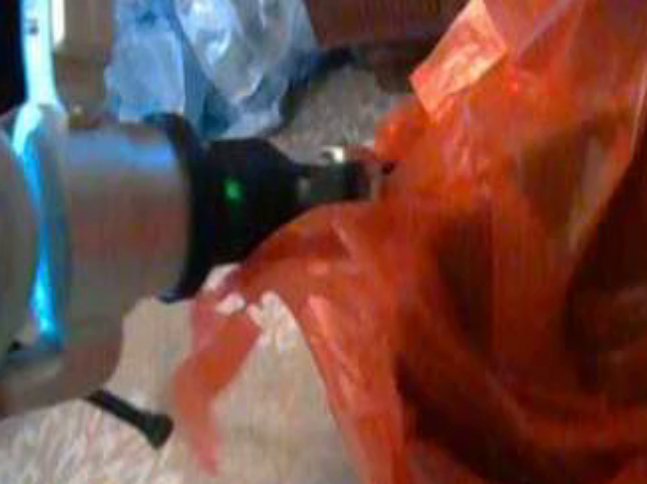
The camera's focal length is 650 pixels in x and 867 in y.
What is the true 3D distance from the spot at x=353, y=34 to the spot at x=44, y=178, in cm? About 80.9 cm.
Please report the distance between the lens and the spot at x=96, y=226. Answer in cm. 26.7 cm.
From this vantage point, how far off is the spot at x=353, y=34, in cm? 102.3 cm.
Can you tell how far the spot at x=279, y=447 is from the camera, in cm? Maybe 65.7 cm.
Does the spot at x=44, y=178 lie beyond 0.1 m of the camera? yes
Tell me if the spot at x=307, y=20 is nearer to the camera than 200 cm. yes
